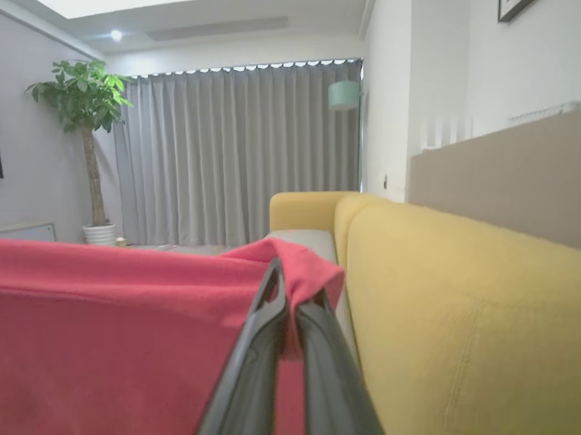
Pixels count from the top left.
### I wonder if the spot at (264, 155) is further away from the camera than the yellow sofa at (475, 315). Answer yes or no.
Yes.

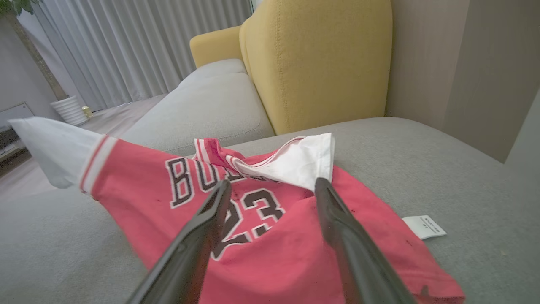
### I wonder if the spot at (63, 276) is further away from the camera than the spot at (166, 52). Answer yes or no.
No.

